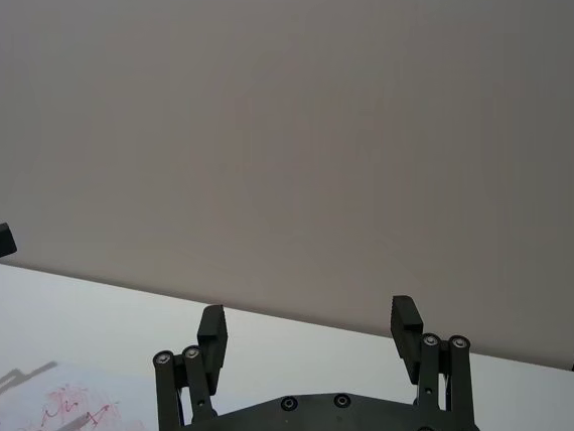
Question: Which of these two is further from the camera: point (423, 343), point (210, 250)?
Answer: Point (210, 250).

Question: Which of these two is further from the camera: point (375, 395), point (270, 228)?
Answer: Point (270, 228).

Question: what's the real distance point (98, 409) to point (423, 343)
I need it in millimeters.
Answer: 315 mm.

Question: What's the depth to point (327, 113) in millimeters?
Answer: 366 mm.

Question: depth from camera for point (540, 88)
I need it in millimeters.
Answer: 313 mm.

